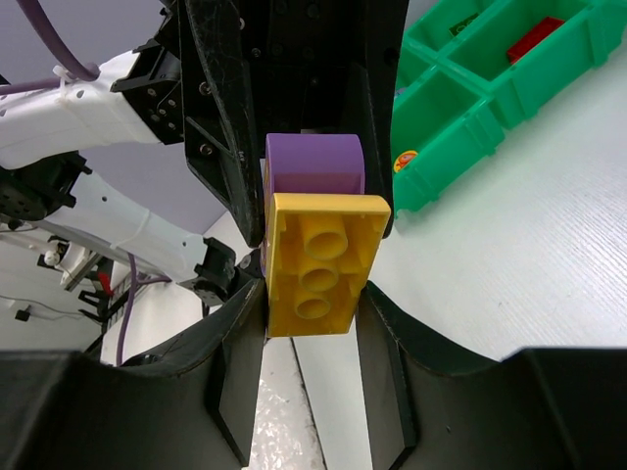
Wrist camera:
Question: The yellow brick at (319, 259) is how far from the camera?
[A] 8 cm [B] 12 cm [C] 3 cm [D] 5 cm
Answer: B

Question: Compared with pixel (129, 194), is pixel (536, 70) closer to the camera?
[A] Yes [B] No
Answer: A

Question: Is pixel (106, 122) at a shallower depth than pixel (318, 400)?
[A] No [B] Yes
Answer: B

